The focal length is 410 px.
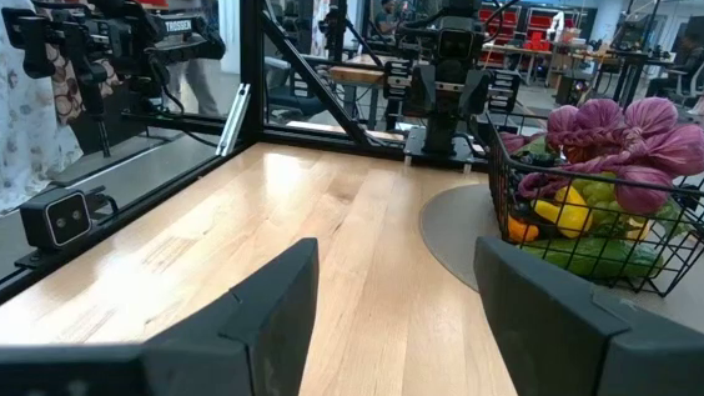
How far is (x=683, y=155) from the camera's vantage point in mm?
369

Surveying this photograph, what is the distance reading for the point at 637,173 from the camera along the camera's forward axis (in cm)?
37.9

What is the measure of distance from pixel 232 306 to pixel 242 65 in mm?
738

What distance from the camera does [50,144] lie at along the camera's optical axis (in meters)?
2.465

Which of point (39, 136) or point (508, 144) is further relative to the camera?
point (39, 136)

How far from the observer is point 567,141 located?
485 mm

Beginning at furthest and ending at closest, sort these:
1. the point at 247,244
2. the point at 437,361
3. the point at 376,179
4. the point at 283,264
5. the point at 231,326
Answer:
1. the point at 376,179
2. the point at 247,244
3. the point at 437,361
4. the point at 283,264
5. the point at 231,326

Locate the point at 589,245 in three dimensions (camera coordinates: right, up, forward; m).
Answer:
(0.245, -0.049, 0.407)

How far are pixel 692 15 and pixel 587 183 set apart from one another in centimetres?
519.5

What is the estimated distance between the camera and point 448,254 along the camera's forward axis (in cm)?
45.0

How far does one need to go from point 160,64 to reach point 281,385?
0.856 m

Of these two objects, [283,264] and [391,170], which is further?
[391,170]

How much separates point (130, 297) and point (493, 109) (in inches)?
19.61

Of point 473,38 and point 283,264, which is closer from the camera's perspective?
point 283,264

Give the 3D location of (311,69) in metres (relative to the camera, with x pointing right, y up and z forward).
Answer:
(-0.072, 0.231, 0.725)

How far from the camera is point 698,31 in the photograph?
4.003 meters

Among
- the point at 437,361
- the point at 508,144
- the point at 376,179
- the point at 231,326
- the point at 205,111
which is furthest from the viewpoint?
the point at 205,111

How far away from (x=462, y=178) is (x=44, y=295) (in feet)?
1.879

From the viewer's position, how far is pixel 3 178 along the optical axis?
2.188 m

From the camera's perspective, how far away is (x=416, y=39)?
0.595 m

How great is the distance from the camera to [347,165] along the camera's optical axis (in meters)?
0.708

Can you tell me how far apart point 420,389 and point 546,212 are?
0.226 m

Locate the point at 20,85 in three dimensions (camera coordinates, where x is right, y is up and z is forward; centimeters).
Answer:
(-180.1, 61.2, 224.1)
